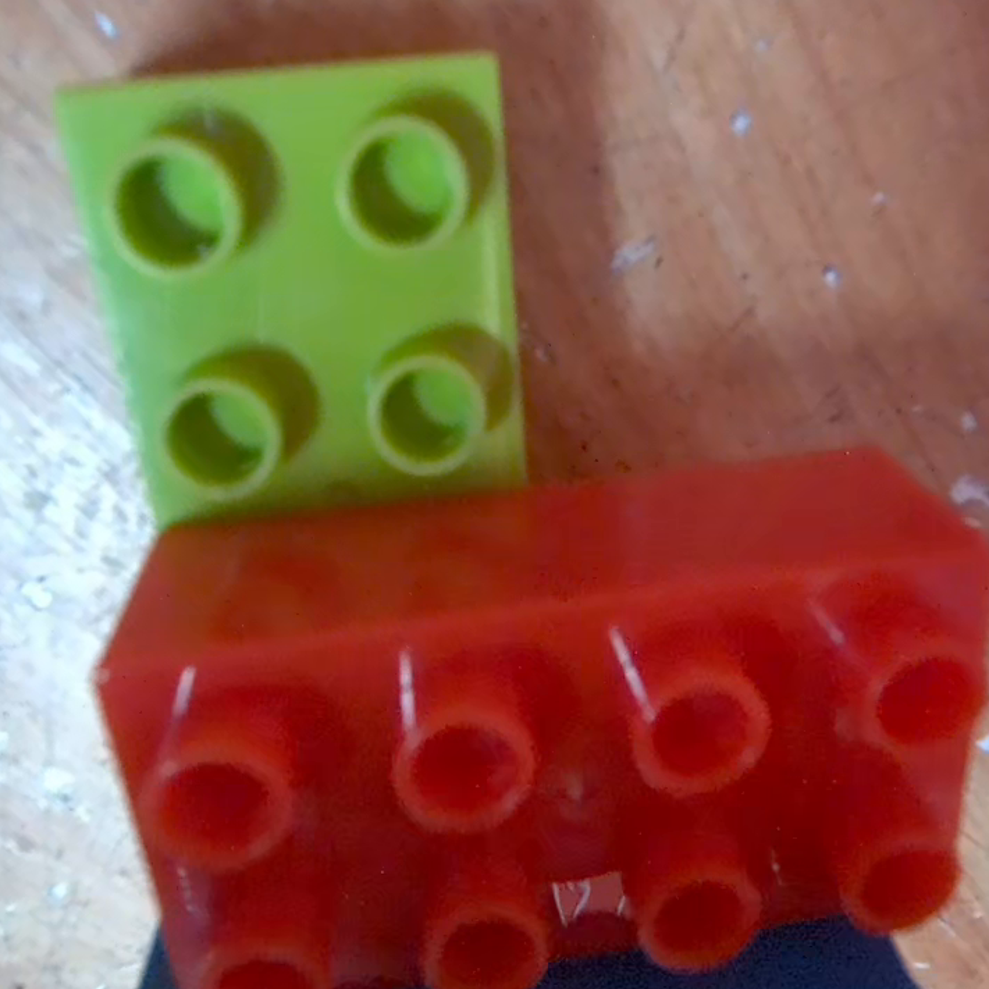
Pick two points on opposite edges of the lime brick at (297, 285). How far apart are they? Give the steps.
True size ≈ 3.1 cm
Edge pixels: (107, 307), (509, 262)
Size in the image = √((509 − 107)² + (307 − 262)²) = 405 px
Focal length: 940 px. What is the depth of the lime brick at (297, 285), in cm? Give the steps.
Depth = focal length × true size ÷ size in the image = 940 × 3.1 ÷ 405 = 7.2 cm
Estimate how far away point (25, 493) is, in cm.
9.5
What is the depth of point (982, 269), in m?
0.100
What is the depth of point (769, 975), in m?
0.076
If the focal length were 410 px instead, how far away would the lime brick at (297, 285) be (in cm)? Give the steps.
Depth = focal length × true size ÷ size in the image = 410 × 3.1 ÷ 405 = 3.1 cm
